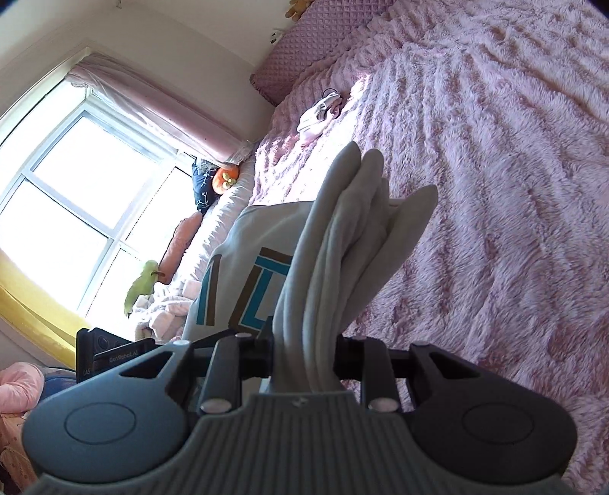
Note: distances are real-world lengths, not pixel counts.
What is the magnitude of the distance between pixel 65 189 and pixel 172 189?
96.0cm

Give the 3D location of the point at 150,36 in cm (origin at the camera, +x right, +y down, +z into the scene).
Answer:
(-118.7, -174.5, 152.7)

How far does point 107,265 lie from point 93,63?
1.514 meters

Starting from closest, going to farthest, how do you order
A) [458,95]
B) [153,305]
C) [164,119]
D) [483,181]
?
[483,181] → [458,95] → [153,305] → [164,119]

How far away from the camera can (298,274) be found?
0.108 meters

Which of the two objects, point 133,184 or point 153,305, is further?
point 133,184

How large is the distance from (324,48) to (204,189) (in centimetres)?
126.6

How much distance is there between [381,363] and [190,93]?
2072 mm

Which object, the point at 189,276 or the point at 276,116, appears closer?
the point at 189,276

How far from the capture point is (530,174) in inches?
9.97

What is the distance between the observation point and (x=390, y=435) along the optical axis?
4.7 cm

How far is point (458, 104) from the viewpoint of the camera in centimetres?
45.8

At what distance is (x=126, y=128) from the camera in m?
1.972

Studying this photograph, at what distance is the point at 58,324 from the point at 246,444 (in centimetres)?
154.6

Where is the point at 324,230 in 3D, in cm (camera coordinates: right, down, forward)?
(1.0, -1.0, 11.2)

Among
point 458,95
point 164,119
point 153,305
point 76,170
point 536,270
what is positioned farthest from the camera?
point 76,170

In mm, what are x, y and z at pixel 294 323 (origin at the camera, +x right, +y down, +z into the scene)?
(-2, 25, 103)

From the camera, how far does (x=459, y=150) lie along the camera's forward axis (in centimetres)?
39.7

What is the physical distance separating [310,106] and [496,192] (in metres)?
1.484

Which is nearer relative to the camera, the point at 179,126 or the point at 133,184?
the point at 179,126

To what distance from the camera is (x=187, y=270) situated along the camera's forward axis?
56.17 inches

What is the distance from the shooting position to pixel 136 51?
1.434 metres

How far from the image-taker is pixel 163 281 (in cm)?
162.8
